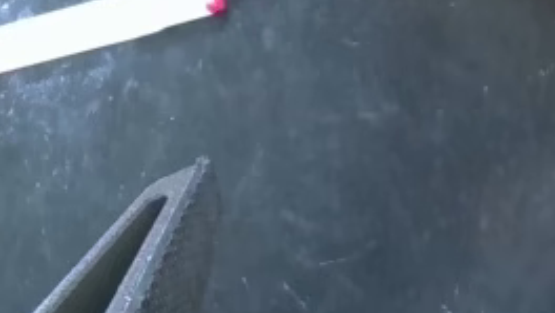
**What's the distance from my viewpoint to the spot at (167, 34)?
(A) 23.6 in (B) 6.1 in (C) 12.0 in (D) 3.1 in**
(C)

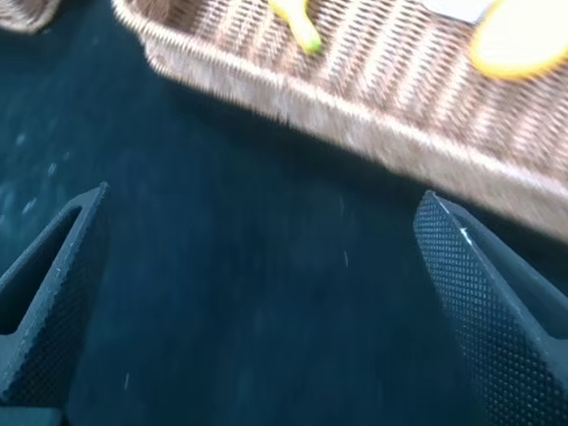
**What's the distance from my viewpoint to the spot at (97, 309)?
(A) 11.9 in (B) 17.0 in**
(A)

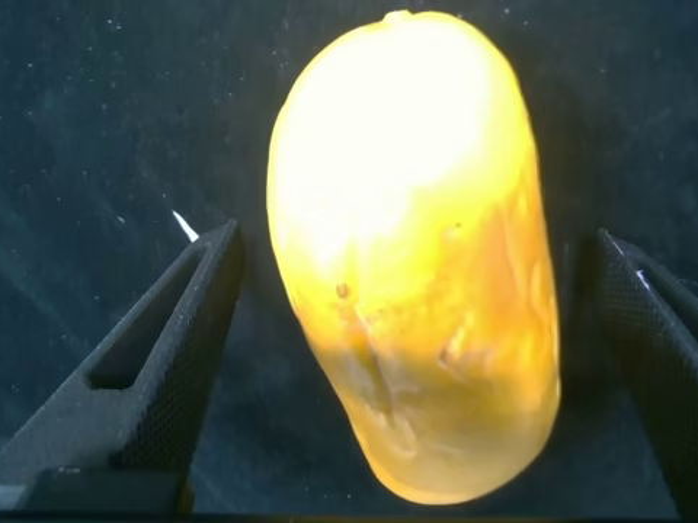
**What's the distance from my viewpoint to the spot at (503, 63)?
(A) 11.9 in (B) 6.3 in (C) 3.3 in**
(C)

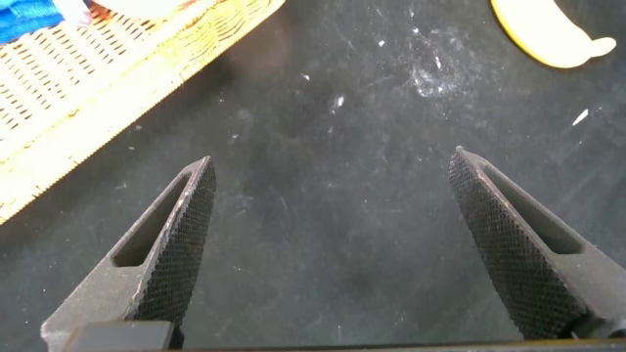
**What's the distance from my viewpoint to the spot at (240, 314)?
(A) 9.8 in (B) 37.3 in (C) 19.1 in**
(A)

